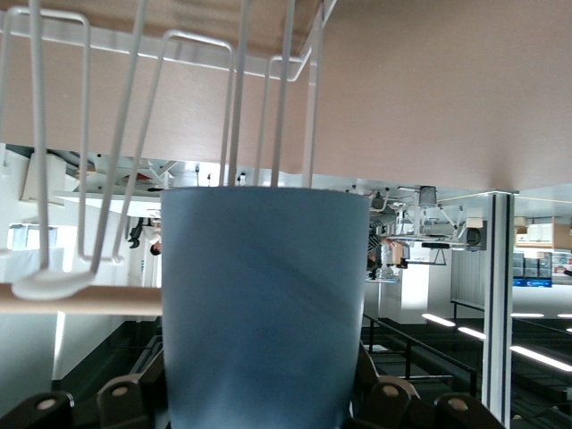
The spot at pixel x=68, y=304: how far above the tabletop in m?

0.165

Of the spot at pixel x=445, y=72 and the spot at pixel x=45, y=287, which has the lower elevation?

spot at pixel x=445, y=72

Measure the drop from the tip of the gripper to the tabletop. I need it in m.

0.183

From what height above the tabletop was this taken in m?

0.130

